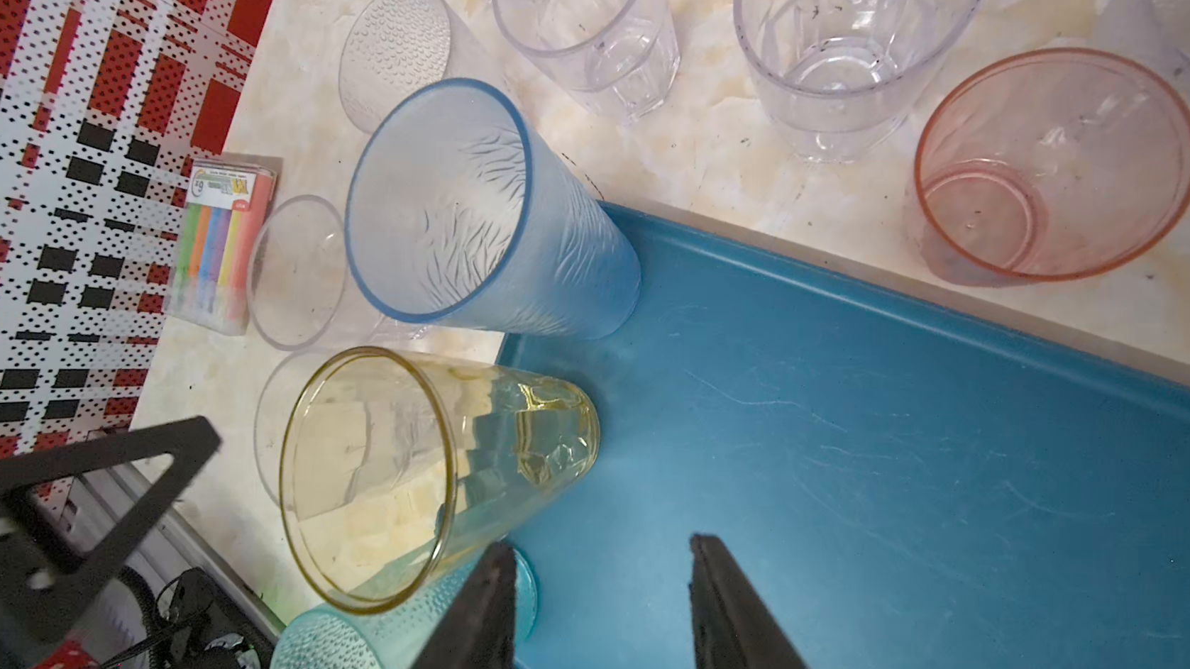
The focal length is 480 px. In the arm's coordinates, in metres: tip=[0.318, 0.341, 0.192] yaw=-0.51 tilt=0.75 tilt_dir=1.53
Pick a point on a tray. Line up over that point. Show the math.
Tray: at (993, 513)
Where the gripper would land: (725, 475)
Gap right in the picture ≈ 0.115 m
Gap up in the picture ≈ -0.009 m
Picture right, in the arm's axes = (cos(yaw), sin(yaw)) = (cos(-0.51), sin(-0.51)) = (0.873, -0.488)
Picture up, in the arm's axes = (-sin(yaw), cos(yaw)) = (0.488, 0.873)
Move = gap right × picture right + gap up × picture up = 0.115 × (0.873, -0.488) + (-0.009) × (0.488, 0.873) = (0.096, -0.064) m
Target = tip + move = (0.318, 0.341) + (0.096, -0.064) = (0.414, 0.277) m
Distance to move = √(0.096² + (-0.064)²) = 0.115 m
Lined up already (within 0.02 m)? 0.115 ≥ 0.02, so no
